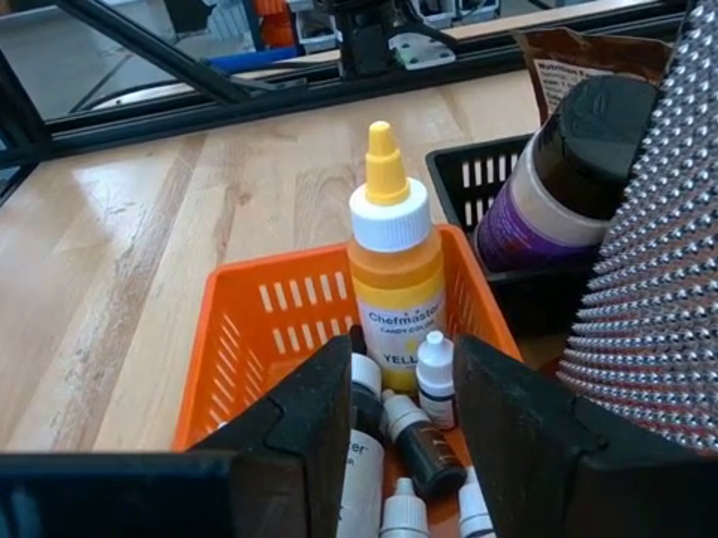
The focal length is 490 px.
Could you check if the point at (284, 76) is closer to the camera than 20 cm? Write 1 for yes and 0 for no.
0
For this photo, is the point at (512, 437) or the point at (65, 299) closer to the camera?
The point at (512, 437), by the look of it.
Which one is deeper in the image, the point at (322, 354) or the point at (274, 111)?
I'd go with the point at (274, 111).
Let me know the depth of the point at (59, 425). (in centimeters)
The camera is 23.4 cm from the point at (59, 425).
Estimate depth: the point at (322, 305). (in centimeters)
22.7 cm from the camera.
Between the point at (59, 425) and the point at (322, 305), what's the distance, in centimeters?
14.4 cm or so.
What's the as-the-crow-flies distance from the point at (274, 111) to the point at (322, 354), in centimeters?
roughly 44.2 cm
